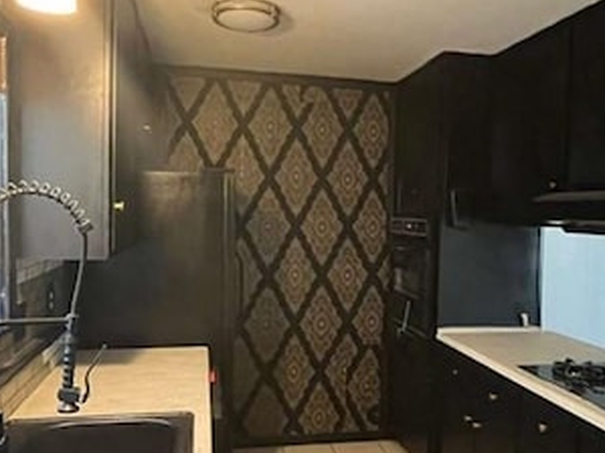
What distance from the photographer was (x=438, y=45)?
3.04 meters

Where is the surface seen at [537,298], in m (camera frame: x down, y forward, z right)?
(0.41, 3.38, 1.35)

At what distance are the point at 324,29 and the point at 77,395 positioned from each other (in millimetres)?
1945

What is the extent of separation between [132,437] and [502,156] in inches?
90.3

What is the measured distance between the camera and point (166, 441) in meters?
1.75

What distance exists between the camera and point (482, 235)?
10.7ft

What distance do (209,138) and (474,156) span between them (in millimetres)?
1580

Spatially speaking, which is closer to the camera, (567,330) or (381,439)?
(567,330)

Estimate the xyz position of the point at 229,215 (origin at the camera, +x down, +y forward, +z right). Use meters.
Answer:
(-0.05, 2.90, -0.35)

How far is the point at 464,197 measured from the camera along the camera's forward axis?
321cm

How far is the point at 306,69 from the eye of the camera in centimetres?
363

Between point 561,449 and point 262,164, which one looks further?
point 262,164

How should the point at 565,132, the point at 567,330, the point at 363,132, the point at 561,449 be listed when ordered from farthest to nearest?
the point at 363,132, the point at 567,330, the point at 565,132, the point at 561,449

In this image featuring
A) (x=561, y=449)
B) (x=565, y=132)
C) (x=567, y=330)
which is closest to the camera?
(x=561, y=449)

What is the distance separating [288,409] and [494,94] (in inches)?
90.6

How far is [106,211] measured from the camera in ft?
6.34

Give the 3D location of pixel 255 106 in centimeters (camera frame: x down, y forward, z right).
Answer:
(-75, 374, -29)

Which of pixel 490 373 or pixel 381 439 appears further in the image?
pixel 381 439

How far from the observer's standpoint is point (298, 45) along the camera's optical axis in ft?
10.2

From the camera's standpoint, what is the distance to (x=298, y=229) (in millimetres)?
3820

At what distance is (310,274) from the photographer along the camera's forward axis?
3.85m

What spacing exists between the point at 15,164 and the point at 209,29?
1.29m

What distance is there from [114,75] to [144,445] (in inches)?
46.0
